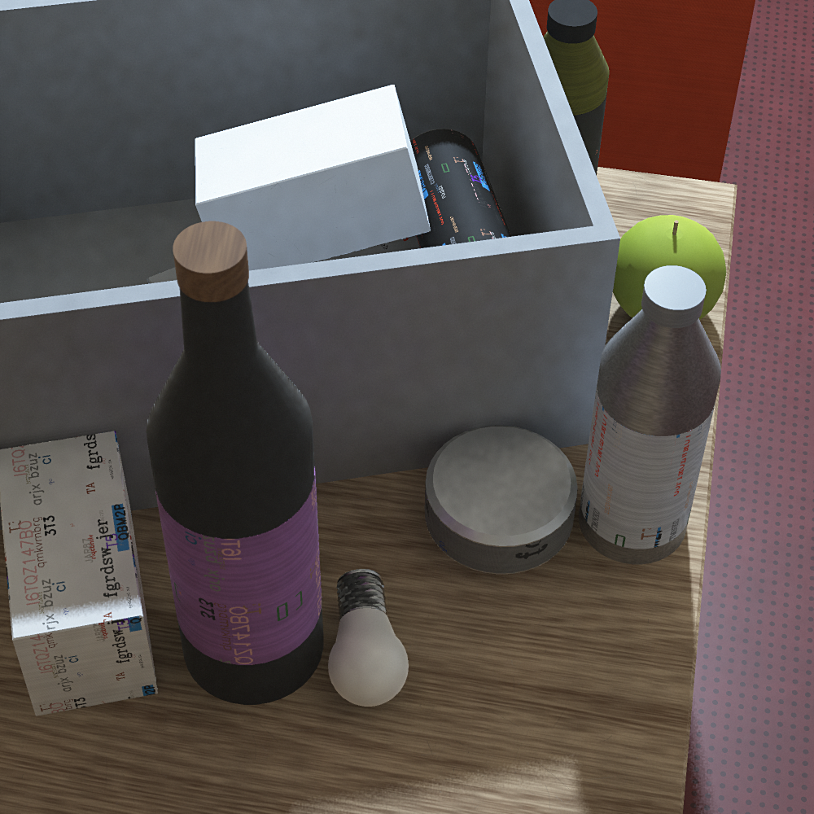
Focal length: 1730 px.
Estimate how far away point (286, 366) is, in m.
0.923
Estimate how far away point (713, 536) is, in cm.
201.1
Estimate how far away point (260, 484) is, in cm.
77.1
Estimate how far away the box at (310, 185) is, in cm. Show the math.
True size ≈ 12.4 cm
Endpoints: (200, 215), (414, 157)
Size in pixels = √((414 − 200)² + (215 − 157)²) = 222 px
Depth = focal length × true size ÷ size in pixels = 1730 × 12.4 ÷ 222 = 96.6 cm
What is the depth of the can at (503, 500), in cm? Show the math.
True size ≈ 8.3 cm
Endpoints: (425, 500), (575, 500)
Size in pixels = 575 − 425 = 150 px
Depth = focal length × true size ÷ size in pixels = 1730 × 8.3 ÷ 150 = 95.7 cm
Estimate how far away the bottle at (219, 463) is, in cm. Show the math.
True size ≈ 7.4 cm
Endpoints: (151, 467), (313, 458)
Size in pixels = √((313 − 151)² + (467 − 458)²) = 162 px
Depth = focal length × true size ÷ size in pixels = 1730 × 7.4 ÷ 162 = 79.0 cm
